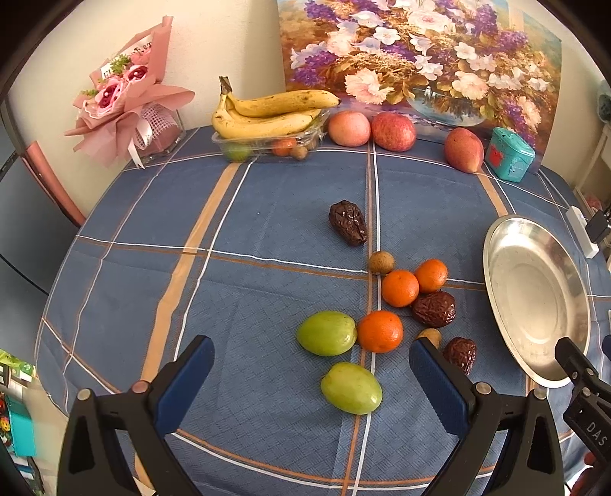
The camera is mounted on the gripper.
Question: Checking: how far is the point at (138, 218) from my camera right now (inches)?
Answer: 12.9

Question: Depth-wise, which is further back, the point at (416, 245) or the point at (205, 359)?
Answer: point at (416, 245)

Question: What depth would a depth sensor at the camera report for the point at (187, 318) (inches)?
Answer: 9.0

